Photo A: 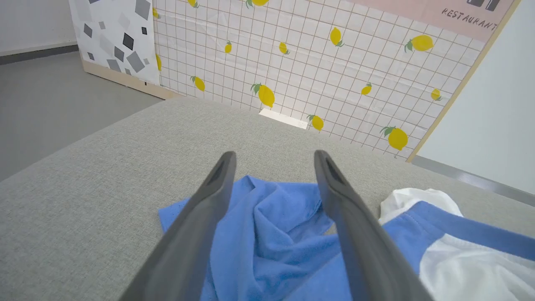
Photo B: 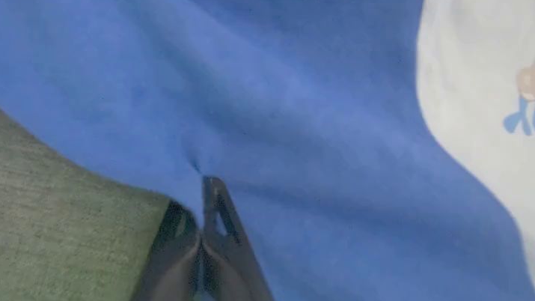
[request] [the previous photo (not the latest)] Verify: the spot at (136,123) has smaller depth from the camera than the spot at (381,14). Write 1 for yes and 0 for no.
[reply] 1
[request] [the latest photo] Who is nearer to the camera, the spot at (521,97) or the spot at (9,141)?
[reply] spot at (9,141)
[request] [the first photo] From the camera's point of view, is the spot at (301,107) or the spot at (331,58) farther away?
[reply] spot at (301,107)
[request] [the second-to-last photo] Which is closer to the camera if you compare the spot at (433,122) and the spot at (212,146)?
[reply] spot at (212,146)
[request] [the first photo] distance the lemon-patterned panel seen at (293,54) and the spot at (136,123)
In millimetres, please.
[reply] 668
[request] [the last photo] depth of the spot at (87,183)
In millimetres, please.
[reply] 104
